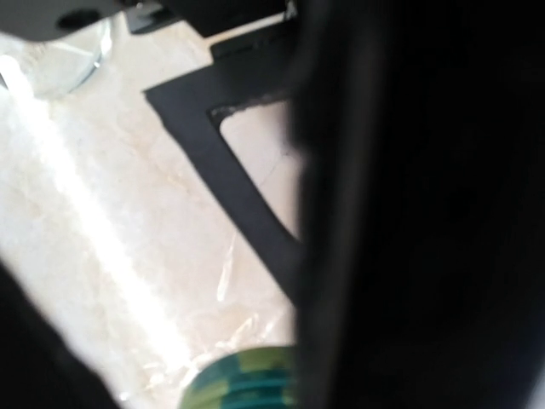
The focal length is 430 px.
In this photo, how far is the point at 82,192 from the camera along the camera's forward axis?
190mm

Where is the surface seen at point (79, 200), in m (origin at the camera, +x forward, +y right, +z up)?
(0.190, -0.087, 0.002)

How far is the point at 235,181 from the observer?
11.9 cm

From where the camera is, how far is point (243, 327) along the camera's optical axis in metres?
0.195

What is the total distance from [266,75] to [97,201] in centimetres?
11.2

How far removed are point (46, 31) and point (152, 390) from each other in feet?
0.576

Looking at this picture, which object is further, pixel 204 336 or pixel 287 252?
pixel 204 336

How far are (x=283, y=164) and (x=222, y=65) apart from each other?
0.078 metres

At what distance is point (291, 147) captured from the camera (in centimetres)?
18.8

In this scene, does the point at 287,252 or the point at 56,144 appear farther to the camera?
the point at 56,144

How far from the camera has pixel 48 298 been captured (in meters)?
0.193

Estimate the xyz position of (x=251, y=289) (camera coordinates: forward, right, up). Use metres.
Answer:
(0.194, -0.008, -0.038)

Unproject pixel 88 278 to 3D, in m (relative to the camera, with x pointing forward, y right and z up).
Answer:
(0.193, -0.084, -0.034)

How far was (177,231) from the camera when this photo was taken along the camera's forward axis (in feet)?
0.628

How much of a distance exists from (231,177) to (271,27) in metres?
0.044

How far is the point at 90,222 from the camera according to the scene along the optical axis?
191 millimetres

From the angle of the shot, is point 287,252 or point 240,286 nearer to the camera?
point 287,252

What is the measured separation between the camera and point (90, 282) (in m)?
0.193

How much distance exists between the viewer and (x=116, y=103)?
0.613 ft

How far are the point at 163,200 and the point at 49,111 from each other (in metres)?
0.069

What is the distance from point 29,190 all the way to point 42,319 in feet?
0.207
